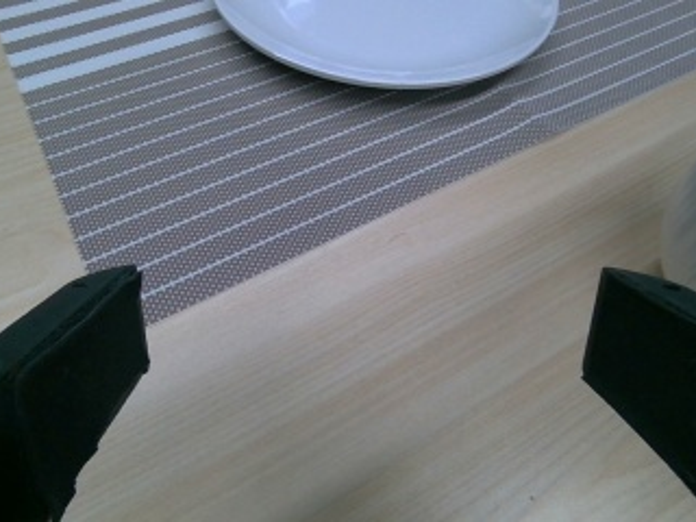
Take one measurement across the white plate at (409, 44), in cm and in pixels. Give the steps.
Real size ≈ 14.9 cm
Edges: (253, 44), (540, 44)
Size in the image = 540 - 253 = 287 px
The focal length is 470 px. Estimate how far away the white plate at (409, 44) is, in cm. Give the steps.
Depth = focal length × real size / size in the image = 470 × 14.9 / 287 = 24.4 cm
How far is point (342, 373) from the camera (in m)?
0.17
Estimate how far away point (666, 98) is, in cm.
25.6
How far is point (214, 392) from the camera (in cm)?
16.6
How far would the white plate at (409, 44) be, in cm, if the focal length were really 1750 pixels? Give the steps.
Depth = focal length × real size / size in the image = 1750 × 14.9 / 287 = 90.9 cm
